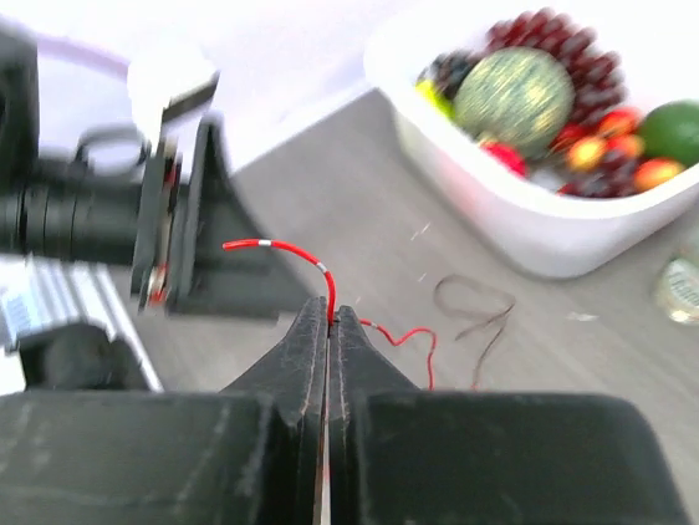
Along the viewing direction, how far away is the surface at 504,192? Roughly 39.9 cm.
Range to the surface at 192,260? Roughly 23.9 cm.
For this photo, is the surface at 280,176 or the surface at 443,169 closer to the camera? The surface at 443,169.
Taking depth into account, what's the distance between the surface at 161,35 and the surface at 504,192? Roughly 42.9 cm.
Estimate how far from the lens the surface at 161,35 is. Roughly 55.2 cm.
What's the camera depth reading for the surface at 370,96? Roughly 70.0 cm.
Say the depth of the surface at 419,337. Roughly 48.4 cm.
